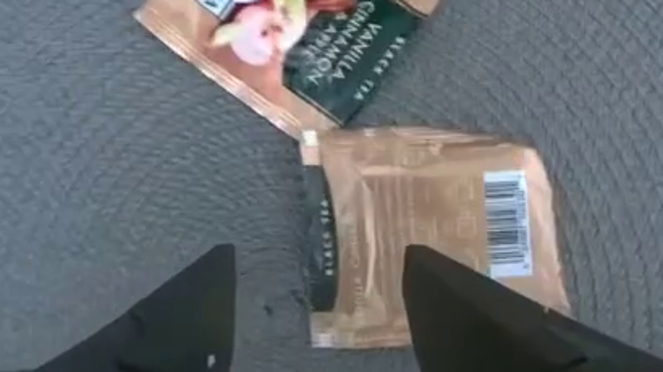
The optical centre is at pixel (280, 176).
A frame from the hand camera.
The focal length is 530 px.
Estimate the camera-relative 3D coordinates of the tea packet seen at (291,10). Units: centimetres. Axes: x right, y down, z forward.
Answer:
(0.5, -5.3, 16.7)
Suppose the camera sits at the origin with axes x right, y down, z forward. Where, in centimetres, is the barcode?
Answer:
(6.6, 0.1, 15.1)
